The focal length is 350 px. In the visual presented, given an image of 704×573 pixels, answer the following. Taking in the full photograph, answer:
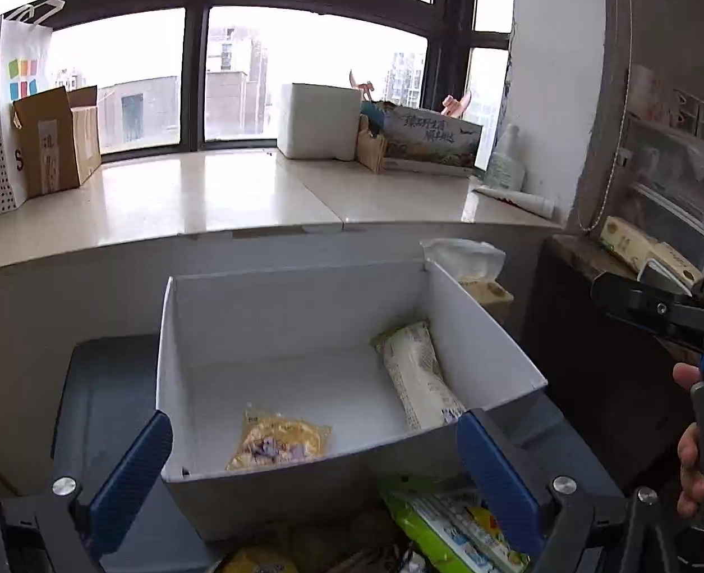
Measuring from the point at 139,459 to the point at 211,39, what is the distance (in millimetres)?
944

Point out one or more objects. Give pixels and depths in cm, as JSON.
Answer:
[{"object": "dark cabinet", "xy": [604, 350], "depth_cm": 100.2}, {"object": "stone windowsill", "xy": [211, 204], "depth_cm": 44.6}, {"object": "long white snack pack", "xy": [422, 383], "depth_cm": 31.9}, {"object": "small yellow snack packet", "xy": [280, 441], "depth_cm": 27.4}, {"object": "open white box", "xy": [301, 310], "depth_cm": 36.4}, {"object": "tissue pack", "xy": [464, 254], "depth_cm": 42.9}]

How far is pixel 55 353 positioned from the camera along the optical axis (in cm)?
33.3

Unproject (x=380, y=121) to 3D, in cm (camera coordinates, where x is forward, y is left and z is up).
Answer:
(70.3, -7.0, 36.5)

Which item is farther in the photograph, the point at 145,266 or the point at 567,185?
the point at 567,185

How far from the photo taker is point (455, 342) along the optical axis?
36.4 cm

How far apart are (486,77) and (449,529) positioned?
107.1cm

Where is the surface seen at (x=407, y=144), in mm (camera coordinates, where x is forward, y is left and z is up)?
(747, -133, 328)

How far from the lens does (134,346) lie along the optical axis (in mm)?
367

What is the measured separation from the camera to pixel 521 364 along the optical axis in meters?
0.272

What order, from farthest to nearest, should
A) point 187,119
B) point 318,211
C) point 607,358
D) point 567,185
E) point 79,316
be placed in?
point 607,358 → point 187,119 → point 567,185 → point 318,211 → point 79,316

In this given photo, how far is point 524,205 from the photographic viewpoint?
27.51 inches

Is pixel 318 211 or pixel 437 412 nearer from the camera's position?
pixel 437 412

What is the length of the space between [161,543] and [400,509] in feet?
0.627

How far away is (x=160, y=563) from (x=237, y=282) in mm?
266

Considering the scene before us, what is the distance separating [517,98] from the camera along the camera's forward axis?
71.0 cm

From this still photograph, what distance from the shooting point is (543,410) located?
37.4 cm

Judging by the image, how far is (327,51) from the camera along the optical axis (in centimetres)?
80.5
